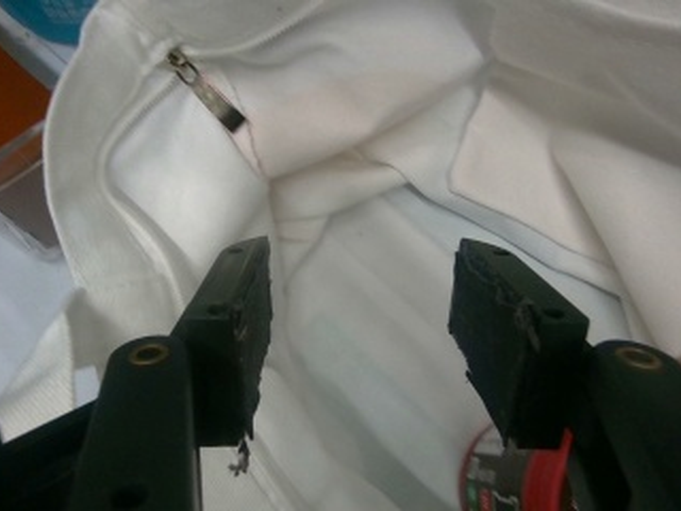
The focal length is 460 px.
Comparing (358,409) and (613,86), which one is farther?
(358,409)

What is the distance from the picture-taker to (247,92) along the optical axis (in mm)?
181

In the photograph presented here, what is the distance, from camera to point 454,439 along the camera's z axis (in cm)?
20.7

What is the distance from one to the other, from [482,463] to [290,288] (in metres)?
0.111

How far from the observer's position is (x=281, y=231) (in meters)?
0.219

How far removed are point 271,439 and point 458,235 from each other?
14.4cm

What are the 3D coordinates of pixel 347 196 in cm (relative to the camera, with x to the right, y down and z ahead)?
(0.3, -2.8, 22.2)

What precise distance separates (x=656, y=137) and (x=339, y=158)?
124 millimetres

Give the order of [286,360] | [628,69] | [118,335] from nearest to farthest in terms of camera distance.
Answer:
[118,335] < [628,69] < [286,360]

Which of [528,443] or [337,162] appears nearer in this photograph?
[528,443]

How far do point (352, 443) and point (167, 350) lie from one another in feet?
0.497

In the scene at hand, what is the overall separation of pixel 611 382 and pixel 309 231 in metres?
0.169

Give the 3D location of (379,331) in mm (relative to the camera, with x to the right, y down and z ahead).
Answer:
(18, 36, 220)

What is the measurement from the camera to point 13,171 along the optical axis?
0.164m

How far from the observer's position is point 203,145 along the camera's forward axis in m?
0.179

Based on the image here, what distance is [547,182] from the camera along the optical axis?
22.8 cm

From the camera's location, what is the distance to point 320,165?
21.0 cm

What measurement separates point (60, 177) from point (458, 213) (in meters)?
0.184

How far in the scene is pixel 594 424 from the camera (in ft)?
0.221

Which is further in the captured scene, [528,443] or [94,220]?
[94,220]

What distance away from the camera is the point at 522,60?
189mm

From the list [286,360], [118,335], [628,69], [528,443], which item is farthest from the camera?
[286,360]

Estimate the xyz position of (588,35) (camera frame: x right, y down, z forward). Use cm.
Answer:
(8.0, -7.1, 15.3)
